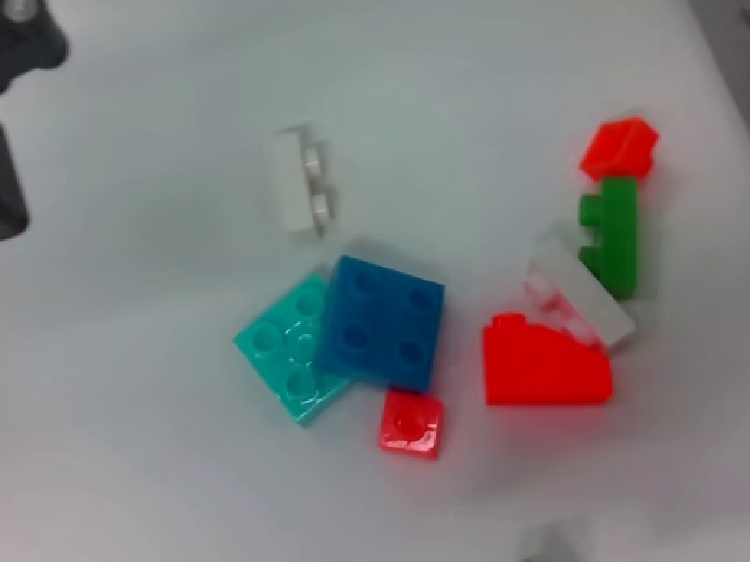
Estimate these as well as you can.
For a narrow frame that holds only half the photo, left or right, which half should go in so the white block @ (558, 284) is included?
right
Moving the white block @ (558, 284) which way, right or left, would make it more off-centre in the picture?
right
